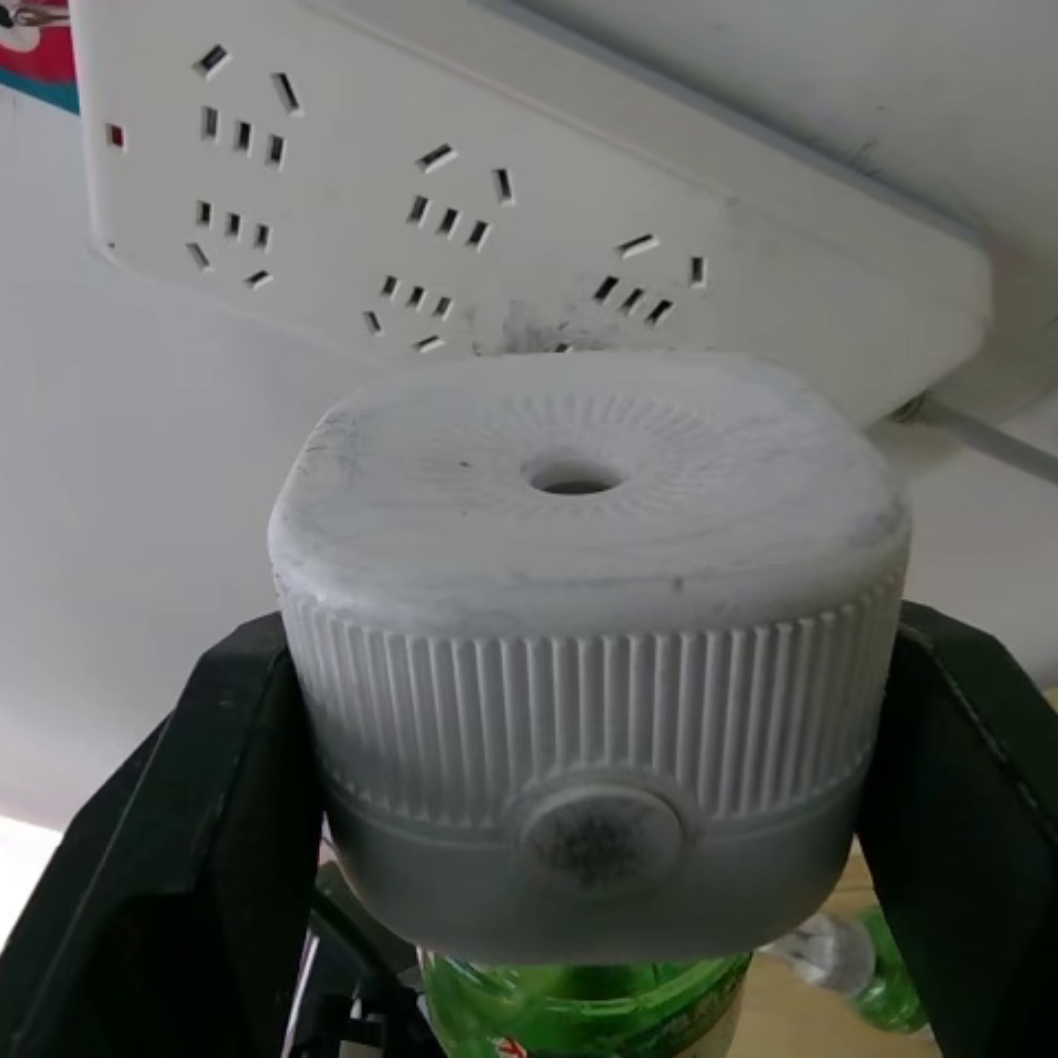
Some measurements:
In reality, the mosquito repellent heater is 5 cm wide.
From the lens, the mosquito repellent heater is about 6 cm away.
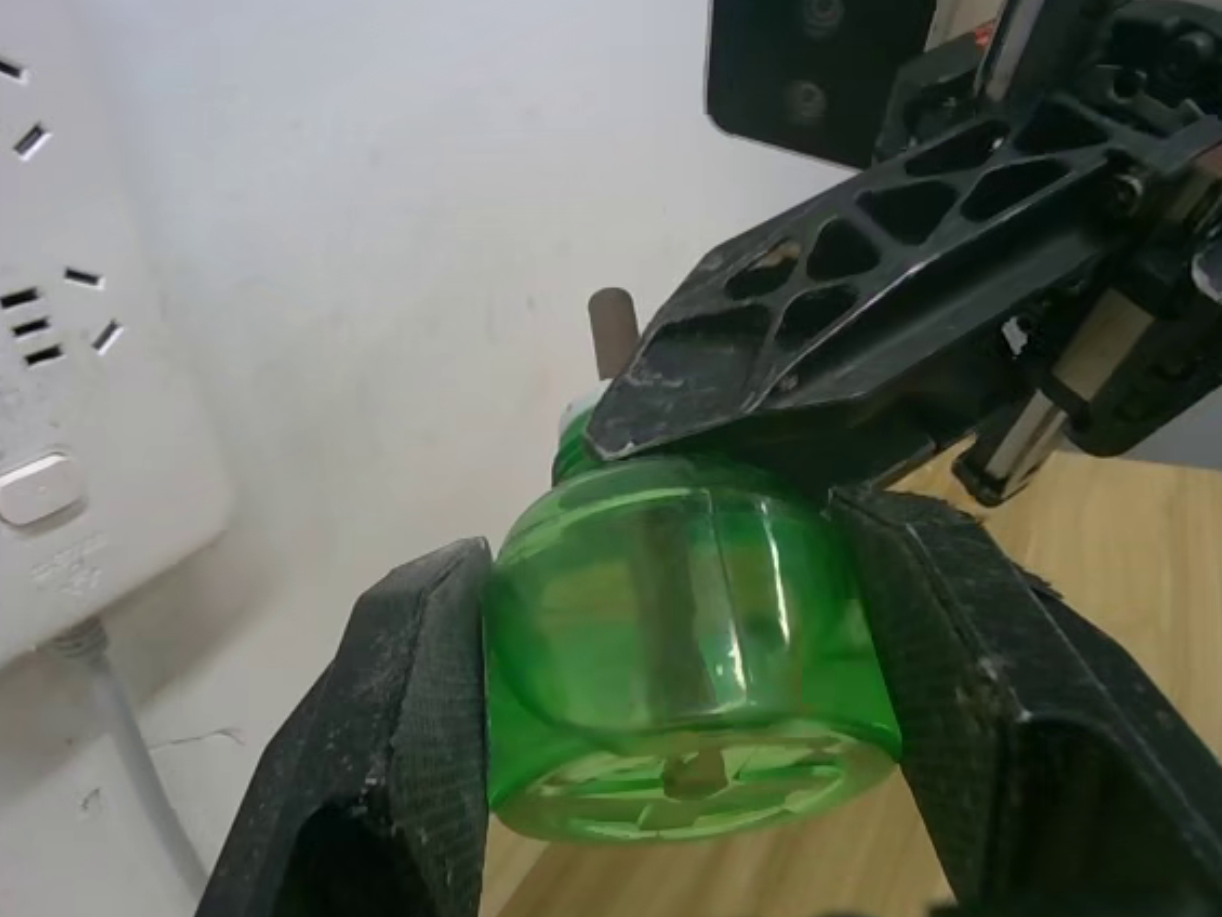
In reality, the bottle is 4 cm wide.
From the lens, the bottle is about 8 cm away.
